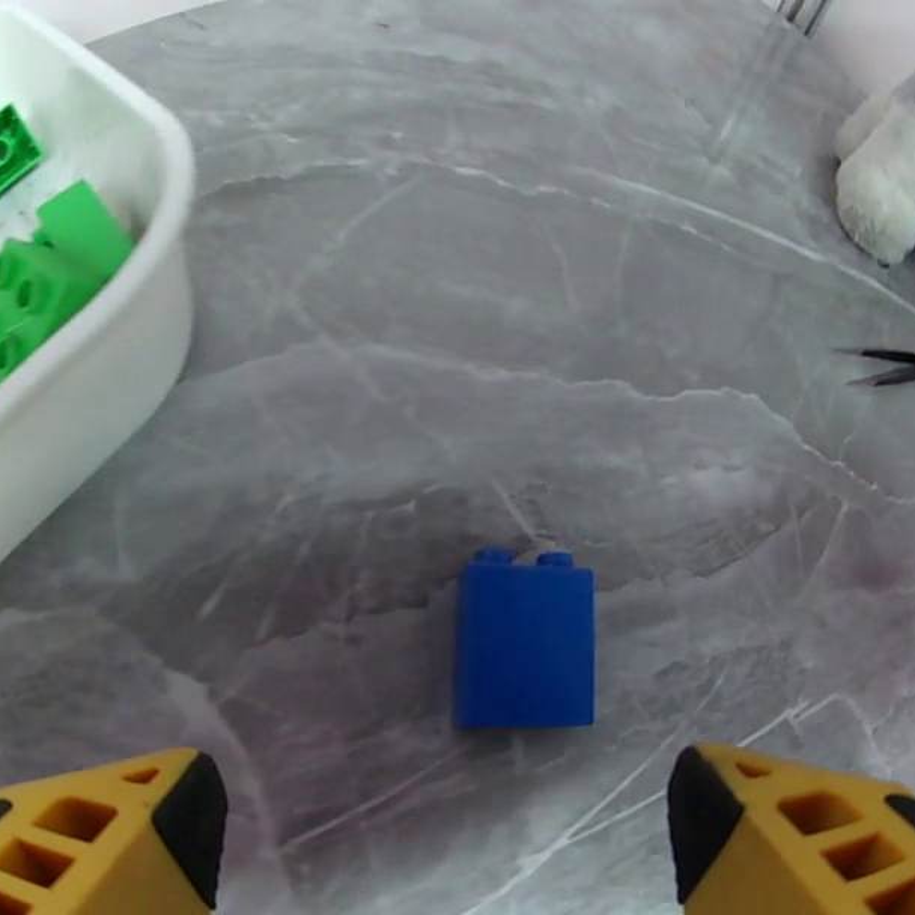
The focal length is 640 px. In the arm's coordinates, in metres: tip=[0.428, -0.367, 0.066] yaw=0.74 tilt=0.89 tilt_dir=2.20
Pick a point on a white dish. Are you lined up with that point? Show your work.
White dish: pixel (94, 407)
Where the gripper would land if lowered straight down: (425, 762)
Offset right in the picture ≈ -0.082 m
Offset up in the picture ≈ 0.072 m
Picture right, in the arm's axes = (cos(yaw), sin(yaw)) = (cos(0.74), sin(0.74)) = (0.738, 0.674)
Picture up, in the arm's axes = (-sin(yaw), cos(yaw)) = (-0.674, 0.738)
Move = offset right × picture right + offset up × picture up = -0.082 × (0.738, 0.674) + 0.072 × (-0.674, 0.738) = (-0.109, -0.002) m
New position = tip + move = (0.428, -0.367) + (-0.109, -0.002) = (0.319, -0.369) m
Distance to move = √((-0.109)² + (-0.002)²) = 0.109 m
Lined up (within 0.02 m)? 0.109 ≥ 0.02, so no
